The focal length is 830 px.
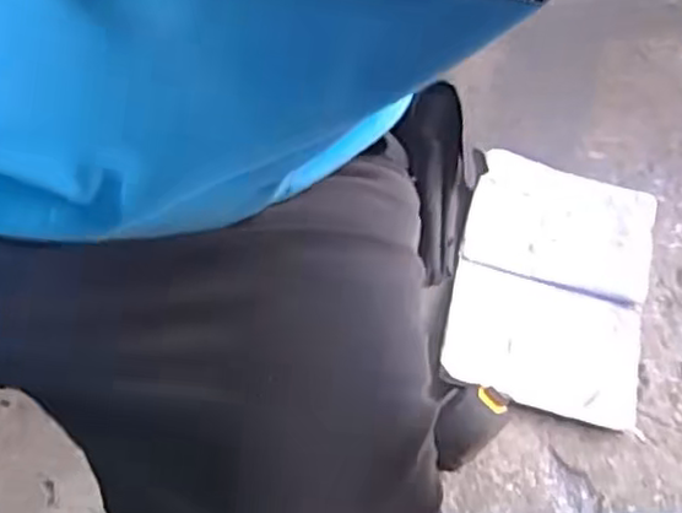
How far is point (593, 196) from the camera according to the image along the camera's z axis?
3.143 ft

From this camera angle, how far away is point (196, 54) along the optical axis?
317 mm

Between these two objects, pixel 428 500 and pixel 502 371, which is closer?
pixel 428 500

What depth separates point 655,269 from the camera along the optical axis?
91.9cm

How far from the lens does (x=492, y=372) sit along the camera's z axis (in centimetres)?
85.6

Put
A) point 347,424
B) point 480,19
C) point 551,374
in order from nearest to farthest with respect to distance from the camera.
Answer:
point 480,19
point 347,424
point 551,374

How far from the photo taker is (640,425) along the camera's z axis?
0.85 m

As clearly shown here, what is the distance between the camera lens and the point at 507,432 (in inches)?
32.48

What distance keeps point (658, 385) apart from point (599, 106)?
0.37 meters

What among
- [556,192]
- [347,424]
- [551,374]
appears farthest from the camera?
[556,192]

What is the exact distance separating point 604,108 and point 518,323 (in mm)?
340

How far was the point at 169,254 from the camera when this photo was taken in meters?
0.40

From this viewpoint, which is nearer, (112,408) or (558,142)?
(112,408)

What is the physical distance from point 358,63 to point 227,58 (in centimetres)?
5.1

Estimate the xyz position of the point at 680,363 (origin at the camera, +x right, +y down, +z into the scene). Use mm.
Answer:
(354, 112, 875)

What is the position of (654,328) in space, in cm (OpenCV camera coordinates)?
(33.3, 7.7, 89.0)

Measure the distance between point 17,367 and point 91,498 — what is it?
40.3 centimetres

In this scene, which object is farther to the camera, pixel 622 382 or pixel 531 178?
pixel 531 178

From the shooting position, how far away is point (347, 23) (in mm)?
311

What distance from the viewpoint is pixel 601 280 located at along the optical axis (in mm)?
902

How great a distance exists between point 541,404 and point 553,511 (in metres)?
0.11

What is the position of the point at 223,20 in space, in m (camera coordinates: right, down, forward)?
(-0.043, -0.087, 0.306)

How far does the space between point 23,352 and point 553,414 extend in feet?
1.94
